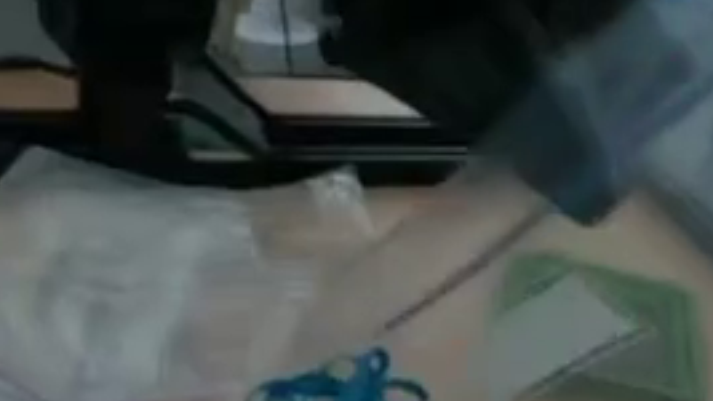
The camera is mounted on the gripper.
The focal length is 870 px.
Is point [153, 102] less than 120cm out from the lens?
Answer:
Yes
distance from camera to point [247, 340]? I need it in centimetres.
Answer:
Approx. 43cm
What is the distance between point [703, 396] and point [268, 255], measured point to point? I need it in centimetres.
Answer:
Approx. 25cm
Which is the far one, point [530, 121] or point [703, 396]?
Answer:
Point [703, 396]
